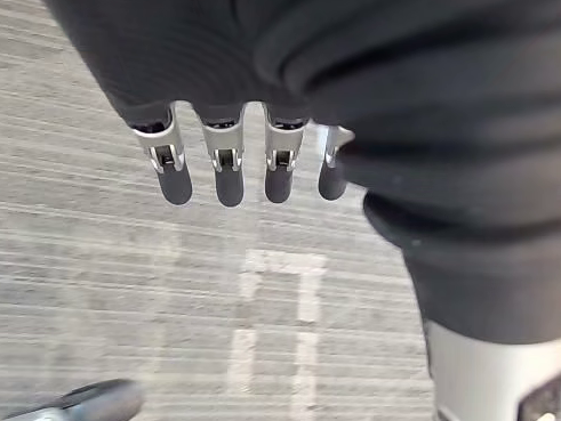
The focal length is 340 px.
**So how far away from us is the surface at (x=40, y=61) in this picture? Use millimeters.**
About 614 millimeters

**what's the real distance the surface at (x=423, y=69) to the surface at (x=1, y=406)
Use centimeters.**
About 65.8 centimeters

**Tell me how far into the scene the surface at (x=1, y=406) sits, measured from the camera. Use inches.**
About 18.3 inches

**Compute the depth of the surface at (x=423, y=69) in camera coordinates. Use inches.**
About 1.9 inches

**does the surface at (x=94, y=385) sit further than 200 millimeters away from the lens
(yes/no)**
Yes

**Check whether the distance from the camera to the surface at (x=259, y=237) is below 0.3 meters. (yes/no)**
No

